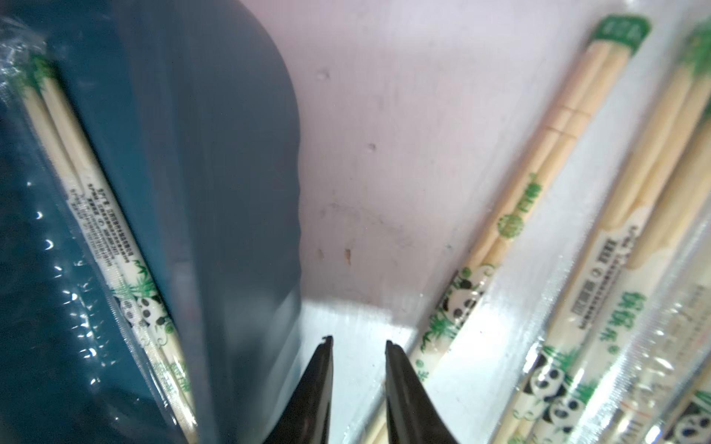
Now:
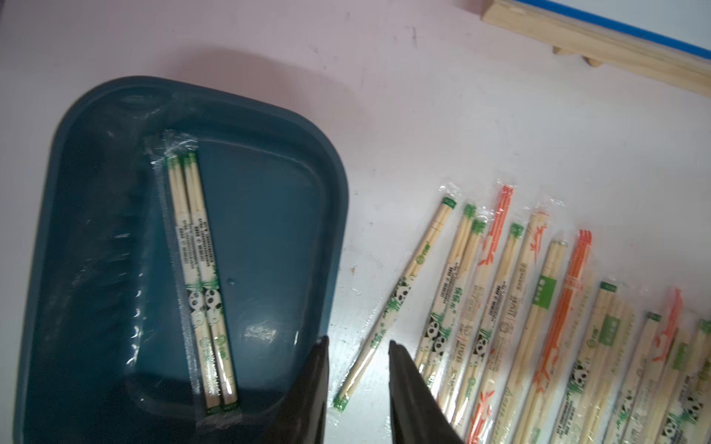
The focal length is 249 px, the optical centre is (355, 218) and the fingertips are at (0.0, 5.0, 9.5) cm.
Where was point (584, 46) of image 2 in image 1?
out of view
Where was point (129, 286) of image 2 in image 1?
[46, 291]
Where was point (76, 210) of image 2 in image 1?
out of view
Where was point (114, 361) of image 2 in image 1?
[68, 381]
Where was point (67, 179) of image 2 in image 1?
out of view
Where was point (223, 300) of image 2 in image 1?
[169, 311]
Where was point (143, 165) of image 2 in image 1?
out of view
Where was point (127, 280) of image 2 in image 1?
[37, 284]
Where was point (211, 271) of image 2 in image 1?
[134, 269]
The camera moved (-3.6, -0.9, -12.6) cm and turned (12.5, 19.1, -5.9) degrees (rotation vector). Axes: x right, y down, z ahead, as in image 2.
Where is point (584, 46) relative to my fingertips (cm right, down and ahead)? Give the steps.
In image 1: out of view, so can't triangulate
Depth by eye ≈ 18.8 cm
Right of the camera ≈ 17.4 cm
Down from the camera ≈ -12.3 cm
Offset = (right, down, depth) - fingertips = (17.4, -12.3, 18.8) - (0.0, 5.0, 9.5) = (17.4, -17.3, 9.3) cm
Is that point where the fingertips would close? no
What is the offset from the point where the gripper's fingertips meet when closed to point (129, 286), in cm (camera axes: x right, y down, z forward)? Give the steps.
In image 1: (46, 291)
Lens distortion: small
Without the rotation = (46, 291) rotated by (-12.5, -19.1, 5.9) degrees = (-457, 384)
Shift in x = -457 - 129 = -586 px
Pixels from centre = -457 - 355 = -812 px
Depth = (focal length * move right - pixels from centre * move ahead) / shift = (249 * (-3.6) - (-812) * (-12.6)) / (-586) = (-896.4 - 10231.2) / (-586) = -11127.6 / (-586) = 19.0 cm
Right of the camera ≈ -17.3 cm
Down from the camera ≈ 4.9 cm
Offset = (right, down, depth) - fingertips = (-17.3, 4.9, 19.0) - (0.0, 5.0, 9.5) = (-17.3, -0.1, 9.5) cm
Is that point where the fingertips would close? no
